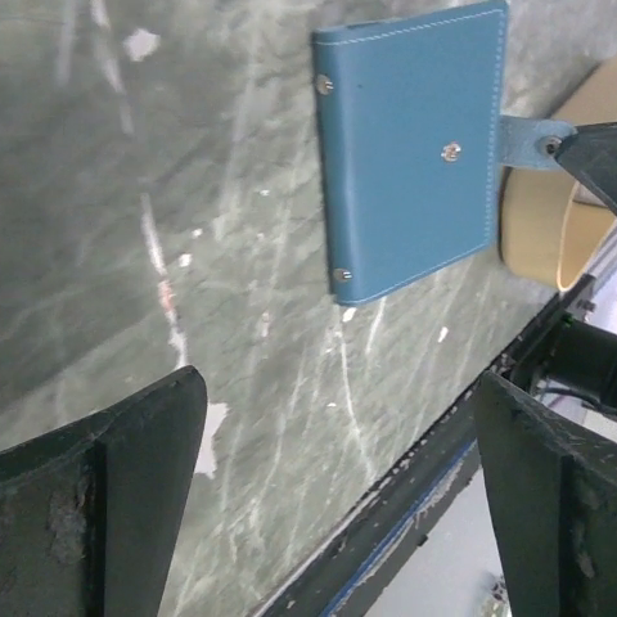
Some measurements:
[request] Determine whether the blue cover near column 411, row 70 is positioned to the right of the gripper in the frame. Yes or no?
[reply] yes
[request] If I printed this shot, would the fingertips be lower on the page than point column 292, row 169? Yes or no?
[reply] yes
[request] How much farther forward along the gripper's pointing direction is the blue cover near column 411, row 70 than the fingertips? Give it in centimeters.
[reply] 10.5
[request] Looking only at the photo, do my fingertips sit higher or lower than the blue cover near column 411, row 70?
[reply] lower
